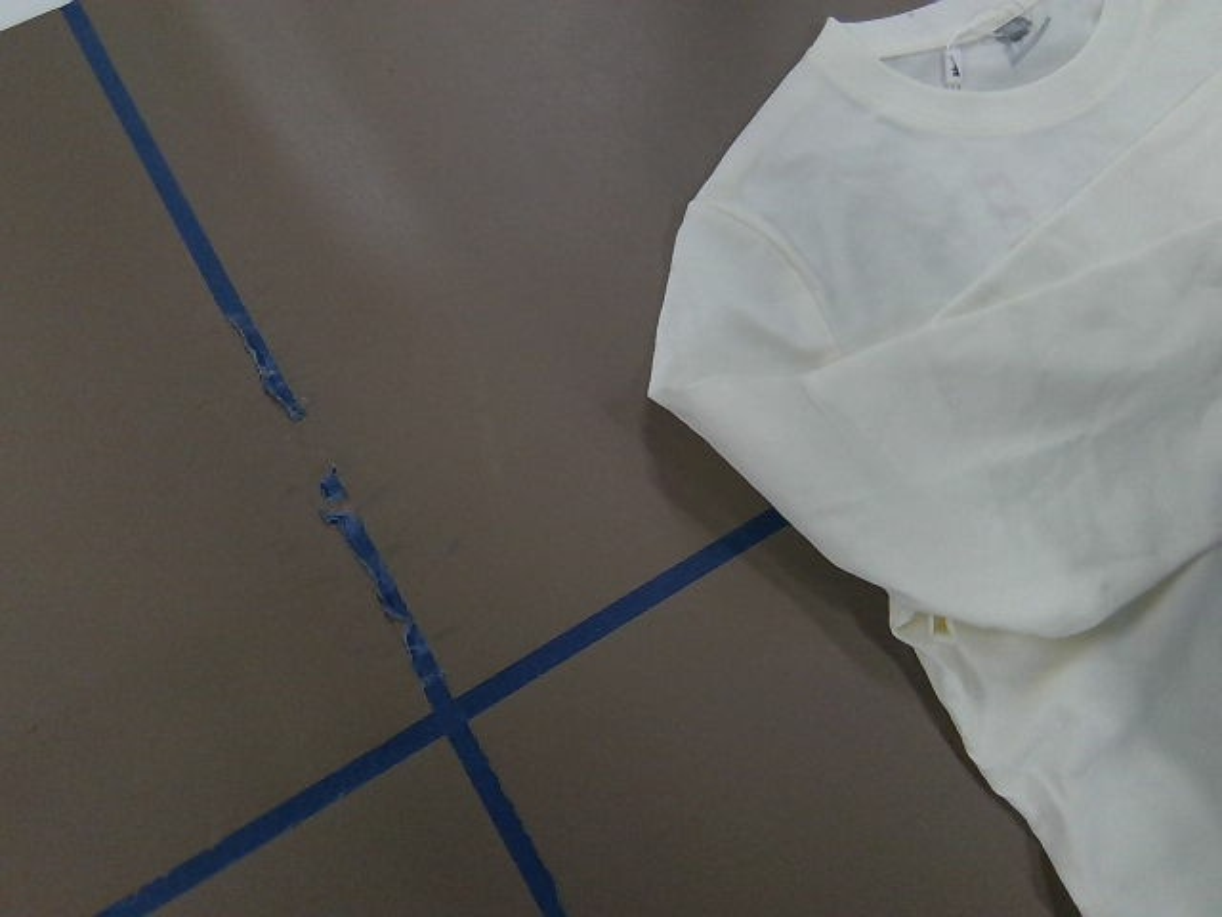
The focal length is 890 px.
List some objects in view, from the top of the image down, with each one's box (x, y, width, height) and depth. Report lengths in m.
1. white shirt: [649, 0, 573, 917], 0.417 m
2. blue tape: [321, 470, 244, 447], 0.353 m
3. blue tape: [99, 714, 342, 203], 0.345 m

